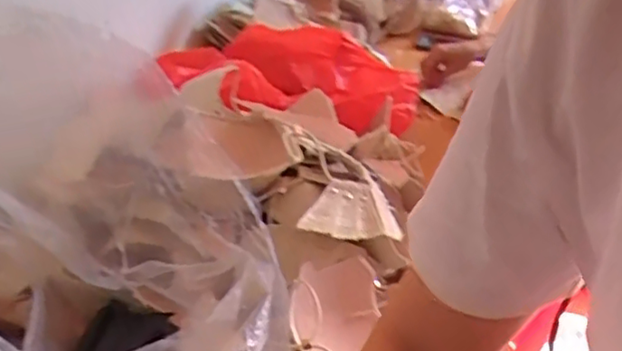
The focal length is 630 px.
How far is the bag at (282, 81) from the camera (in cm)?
91.5
